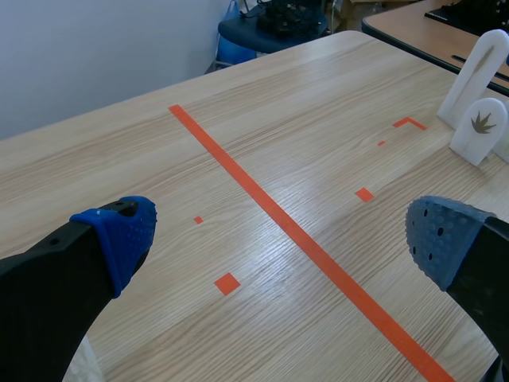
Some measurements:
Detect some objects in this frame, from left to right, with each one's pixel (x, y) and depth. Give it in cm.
blue plastic bag: [228, 52], 175.5 cm
dark blue chair: [243, 32], 149.8 cm
white bookend: [484, 122], 43.2 cm
white bookend: [491, 49], 43.9 cm

